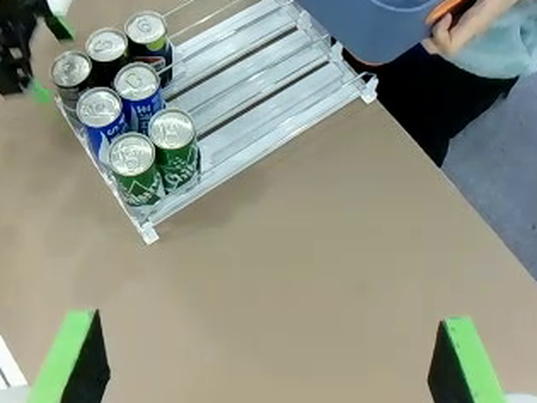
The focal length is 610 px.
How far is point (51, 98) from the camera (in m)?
0.827
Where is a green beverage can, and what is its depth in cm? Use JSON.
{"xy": [174, 135], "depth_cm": 66.3}
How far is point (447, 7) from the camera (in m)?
0.622
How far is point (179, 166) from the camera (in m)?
0.702
